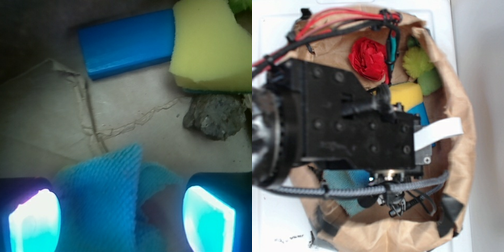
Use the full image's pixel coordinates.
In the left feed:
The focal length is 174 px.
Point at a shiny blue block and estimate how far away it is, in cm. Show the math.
Pixel: (126, 41)
Edges: (124, 18), (136, 69)
Span in the image = √((136 - 124)² + (69 - 18)²) = 52 px
Physical span ≈ 3.2 cm
Depth = focal length · physical span / span in the image = 174 · 3.2 / 52 = 10.7 cm
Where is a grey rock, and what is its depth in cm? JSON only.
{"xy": [215, 115], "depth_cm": 9.6}
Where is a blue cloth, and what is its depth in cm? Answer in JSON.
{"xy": [107, 197], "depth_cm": 8.0}
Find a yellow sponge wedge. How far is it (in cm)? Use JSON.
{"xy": [217, 50], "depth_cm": 7.8}
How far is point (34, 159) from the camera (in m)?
0.122
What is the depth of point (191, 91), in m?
0.107
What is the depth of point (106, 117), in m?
0.124
